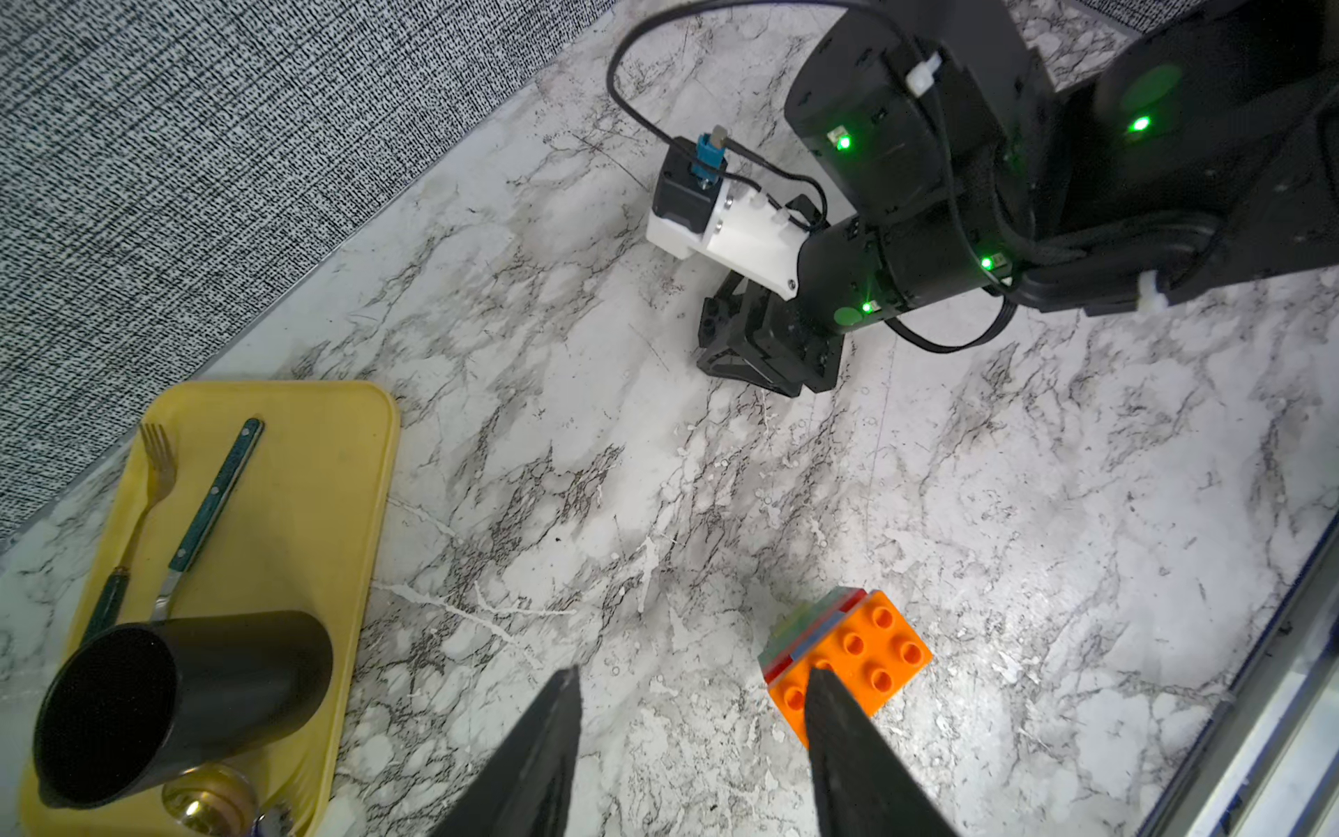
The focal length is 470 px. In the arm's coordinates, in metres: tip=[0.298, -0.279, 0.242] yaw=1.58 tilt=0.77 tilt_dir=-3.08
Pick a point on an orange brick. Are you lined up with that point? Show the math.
Orange brick: pixel (872, 649)
Spot straight below the gripper: (704, 614)
Gap right in the picture ≈ 0.071 m
Gap up in the picture ≈ -0.006 m
Picture right, in the arm's axes = (cos(yaw), sin(yaw)) = (cos(1.58), sin(1.58)) = (-0.009, 1.000)
Picture up, in the arm's axes = (-sin(yaw), cos(yaw)) = (-1.000, -0.009)
Move = gap right × picture right + gap up × picture up = 0.071 × (-0.009, 1.000) + (-0.006) × (-1.000, -0.009) = (0.005, 0.071) m
Goal = tip + move = (0.298, -0.279) + (0.005, 0.071) = (0.303, -0.208) m
Distance to move = √(0.005² + 0.071²) = 0.071 m
Lined up (within 0.02 m)? 0.071 ≥ 0.02, so no
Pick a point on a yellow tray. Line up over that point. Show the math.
Yellow tray: pixel (290, 550)
Spot straight below the gripper: (704, 614)
Gap right in the picture ≈ -0.298 m
Gap up in the picture ≈ 0.042 m
Picture right, in the arm's axes = (cos(yaw), sin(yaw)) = (cos(1.58), sin(1.58)) = (-0.009, 1.000)
Picture up, in the arm's axes = (-sin(yaw), cos(yaw)) = (-1.000, -0.009)
Move = gap right × picture right + gap up × picture up = -0.298 × (-0.009, 1.000) + 0.042 × (-1.000, -0.009) = (-0.039, -0.298) m
Goal = tip + move = (0.298, -0.279) + (-0.039, -0.298) = (0.259, -0.577) m
Distance to move = √((-0.039)² + (-0.298)²) = 0.301 m
Already lined up (within 0.02 m)? 0.301 ≥ 0.02, so no
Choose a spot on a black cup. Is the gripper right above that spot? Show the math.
Black cup: pixel (178, 692)
Spot straight below the gripper: (704, 614)
Gap right in the picture ≈ -0.268 m
Gap up in the picture ≈ -0.029 m
Picture right, in the arm's axes = (cos(yaw), sin(yaw)) = (cos(1.58), sin(1.58)) = (-0.009, 1.000)
Picture up, in the arm's axes = (-sin(yaw), cos(yaw)) = (-1.000, -0.009)
Move = gap right × picture right + gap up × picture up = -0.268 × (-0.009, 1.000) + (-0.029) × (-1.000, -0.009) = (0.031, -0.268) m
Goal = tip + move = (0.298, -0.279) + (0.031, -0.268) = (0.329, -0.547) m
Distance to move = √(0.031² + (-0.268)²) = 0.270 m
Lined up (within 0.02 m)? 0.270 ≥ 0.02, so no
